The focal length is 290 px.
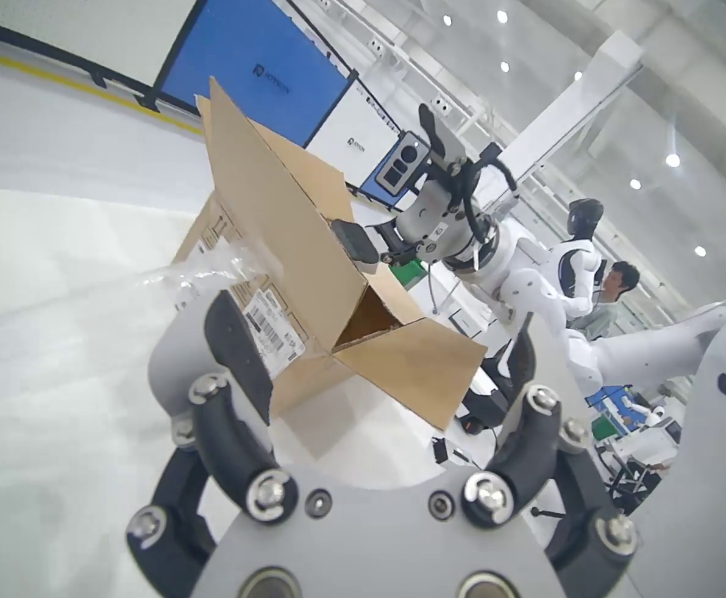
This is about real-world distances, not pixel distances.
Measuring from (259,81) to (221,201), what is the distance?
100.63 inches

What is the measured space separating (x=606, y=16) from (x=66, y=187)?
5.404 m

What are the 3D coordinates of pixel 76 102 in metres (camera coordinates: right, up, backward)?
(-1.540, 1.049, -1.495)

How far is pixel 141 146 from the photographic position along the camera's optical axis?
164.6 centimetres

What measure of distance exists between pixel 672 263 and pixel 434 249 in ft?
22.482

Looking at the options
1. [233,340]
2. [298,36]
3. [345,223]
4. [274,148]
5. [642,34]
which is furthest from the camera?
[642,34]

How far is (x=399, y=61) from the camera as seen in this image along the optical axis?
5102 mm

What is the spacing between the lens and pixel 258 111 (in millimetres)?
2437

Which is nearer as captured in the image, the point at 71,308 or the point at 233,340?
the point at 233,340

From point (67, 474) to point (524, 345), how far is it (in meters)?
0.337

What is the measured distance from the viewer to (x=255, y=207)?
0.272 meters

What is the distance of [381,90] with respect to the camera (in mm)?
5340

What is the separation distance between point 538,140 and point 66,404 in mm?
5651

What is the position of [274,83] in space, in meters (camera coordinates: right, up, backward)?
(-0.718, 1.728, -2.299)

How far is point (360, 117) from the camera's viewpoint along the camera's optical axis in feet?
10.356

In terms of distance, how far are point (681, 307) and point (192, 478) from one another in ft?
23.757

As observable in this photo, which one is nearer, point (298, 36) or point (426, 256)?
point (426, 256)

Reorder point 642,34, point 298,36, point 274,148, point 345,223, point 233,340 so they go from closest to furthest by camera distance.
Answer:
point 233,340 < point 345,223 < point 274,148 < point 298,36 < point 642,34

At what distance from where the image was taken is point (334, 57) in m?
2.414

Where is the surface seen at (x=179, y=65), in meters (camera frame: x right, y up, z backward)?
(-1.218, 1.539, -1.872)

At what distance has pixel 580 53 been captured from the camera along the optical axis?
347.4 cm

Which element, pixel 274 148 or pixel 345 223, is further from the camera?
pixel 274 148

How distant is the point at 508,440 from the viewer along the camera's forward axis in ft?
0.233
